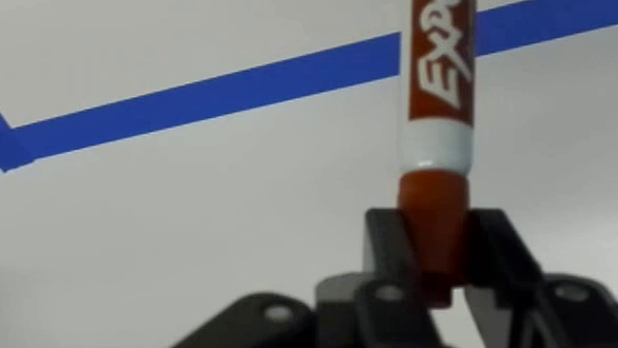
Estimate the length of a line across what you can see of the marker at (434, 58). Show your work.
Real span ≈ 1.7 cm
Edges: (401, 58), (474, 60)
Span in the image = √((474 - 401)² + (60 - 58)²) = 73 px
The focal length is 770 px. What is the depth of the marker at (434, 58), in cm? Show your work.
Distance from the camera = focal length · real span / span in the image = 770 · 1.7 / 73 = 17.9 cm
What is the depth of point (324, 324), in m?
0.127
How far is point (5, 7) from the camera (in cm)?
38.5
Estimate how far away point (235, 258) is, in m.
0.487
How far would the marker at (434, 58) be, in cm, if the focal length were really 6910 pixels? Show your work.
Distance from the camera = focal length · real span / span in the image = 6910 · 1.7 / 73 = 160.9 cm
